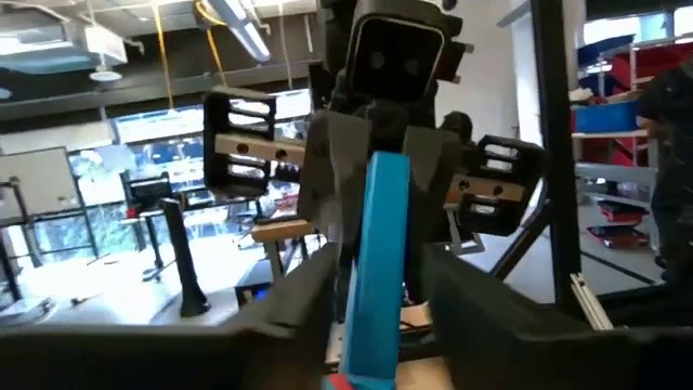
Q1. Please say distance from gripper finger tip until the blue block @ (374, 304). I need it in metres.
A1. My estimate: 0.014 m.

